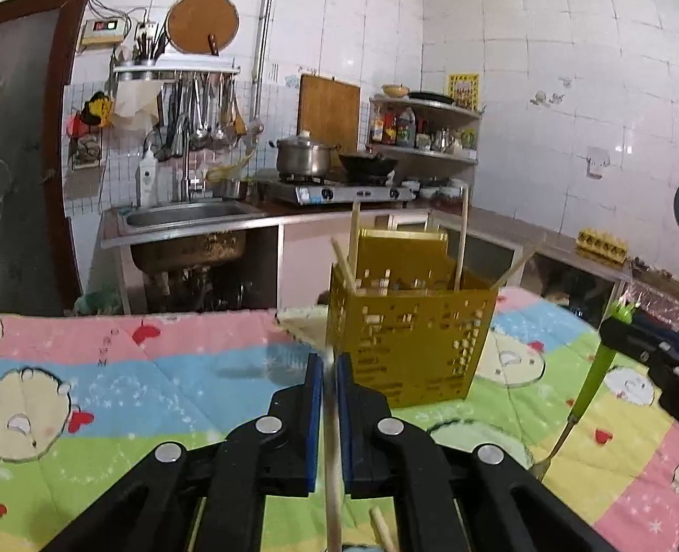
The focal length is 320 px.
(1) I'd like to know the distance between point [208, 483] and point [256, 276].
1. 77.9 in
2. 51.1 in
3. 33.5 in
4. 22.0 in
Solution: 2
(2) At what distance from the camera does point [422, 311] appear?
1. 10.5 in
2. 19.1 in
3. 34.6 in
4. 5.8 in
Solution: 1
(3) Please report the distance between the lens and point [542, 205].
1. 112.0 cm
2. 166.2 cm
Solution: 2
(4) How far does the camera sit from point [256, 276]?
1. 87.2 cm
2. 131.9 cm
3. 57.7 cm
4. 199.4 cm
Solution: 2
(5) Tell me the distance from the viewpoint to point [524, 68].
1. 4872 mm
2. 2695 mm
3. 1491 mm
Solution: 3
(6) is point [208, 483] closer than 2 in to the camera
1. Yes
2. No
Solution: 2
